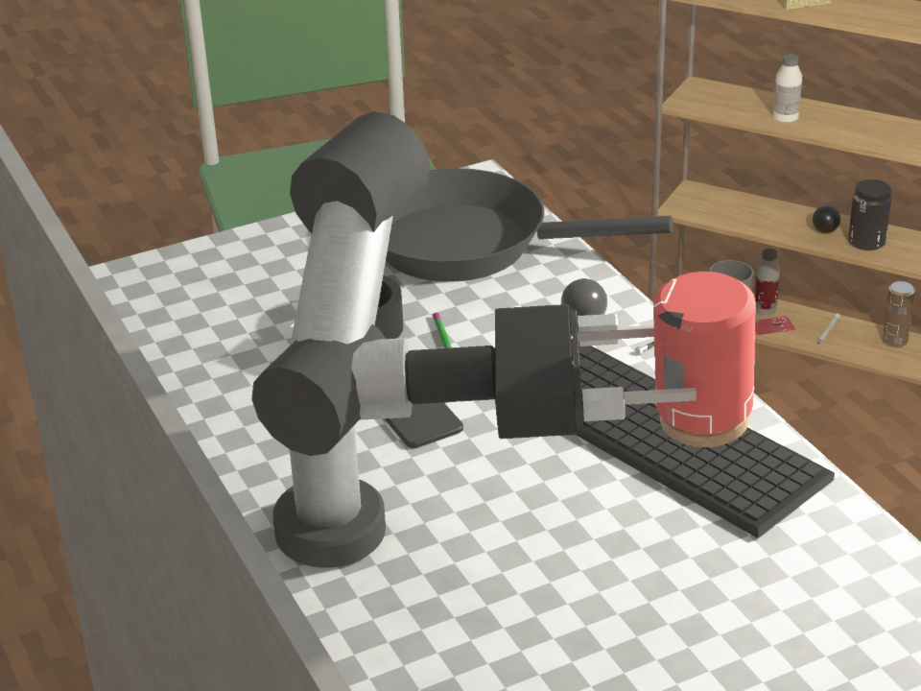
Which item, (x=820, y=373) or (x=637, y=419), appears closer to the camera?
(x=637, y=419)

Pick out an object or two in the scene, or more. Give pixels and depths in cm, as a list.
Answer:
- pan (484, 226): 226.3 cm
- keyboard (706, 477): 179.9 cm

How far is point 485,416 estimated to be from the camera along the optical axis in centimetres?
192.4

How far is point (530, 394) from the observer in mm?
1375

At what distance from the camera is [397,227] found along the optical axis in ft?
7.434

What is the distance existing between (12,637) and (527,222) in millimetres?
1284

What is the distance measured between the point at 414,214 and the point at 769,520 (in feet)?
2.481

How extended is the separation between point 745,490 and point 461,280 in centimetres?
53.4

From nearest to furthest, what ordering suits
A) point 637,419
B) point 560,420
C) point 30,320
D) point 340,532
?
point 560,420 < point 340,532 < point 637,419 < point 30,320

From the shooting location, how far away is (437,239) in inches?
88.12

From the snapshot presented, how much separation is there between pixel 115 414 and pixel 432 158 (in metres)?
2.678

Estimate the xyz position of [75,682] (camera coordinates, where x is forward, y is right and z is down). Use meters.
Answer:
(2.843, -0.639, 0.560)

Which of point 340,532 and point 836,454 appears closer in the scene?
point 340,532

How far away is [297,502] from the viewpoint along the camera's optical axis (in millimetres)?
1719

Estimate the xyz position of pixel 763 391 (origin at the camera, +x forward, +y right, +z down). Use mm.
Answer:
(3462, 612, 92)

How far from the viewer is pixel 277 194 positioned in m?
3.252

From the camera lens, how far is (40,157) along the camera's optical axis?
14.404ft

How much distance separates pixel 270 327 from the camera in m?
2.085
